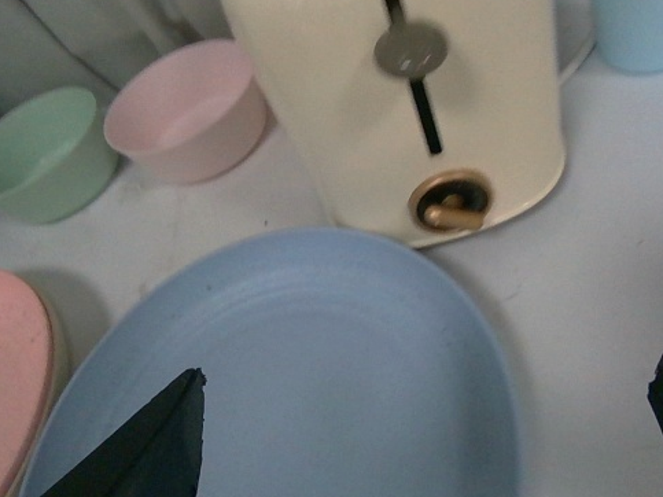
- how far away is the spot at pixel (385, 225) from the camera in this shot
Roughly is fine.
- 27 cm
- how far away is the blue plate at (291, 394) from the camera in this shot
Roughly is fine.
- 26 cm
- how far away is the spot at pixel (645, 279) from the camera in this shot
Roughly is fine.
- 24 cm
- how far away is the spot at pixel (264, 335) from the camera in this shot
Roughly is fine.
- 29 cm
- how far away is the spot at pixel (364, 235) from the camera in this shot
Roughly is fine.
- 27 cm
- how far away is the spot at pixel (140, 121) from the camera in this shot
Roughly is fine.
- 42 cm
